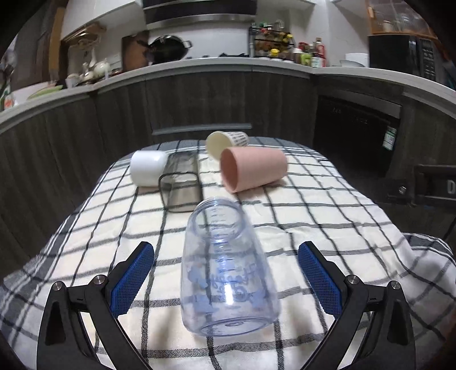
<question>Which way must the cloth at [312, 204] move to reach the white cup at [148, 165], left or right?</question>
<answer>left</answer>
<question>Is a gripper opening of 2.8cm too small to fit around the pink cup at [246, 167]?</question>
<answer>Yes</answer>
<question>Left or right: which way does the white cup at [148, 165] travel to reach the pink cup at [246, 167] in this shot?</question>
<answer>right</answer>
